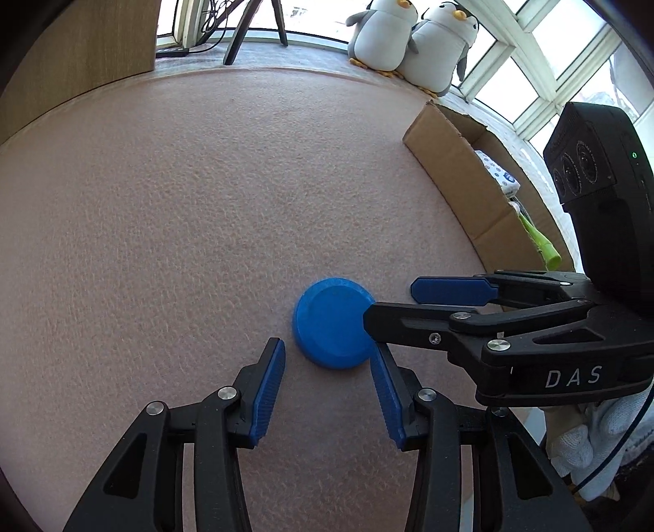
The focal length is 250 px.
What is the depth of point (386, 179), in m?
0.218
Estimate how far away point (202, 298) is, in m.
0.123
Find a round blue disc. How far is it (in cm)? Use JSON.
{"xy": [328, 316], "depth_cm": 13.0}
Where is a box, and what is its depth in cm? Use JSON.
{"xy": [444, 139], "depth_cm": 21.4}
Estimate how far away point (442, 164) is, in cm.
22.9
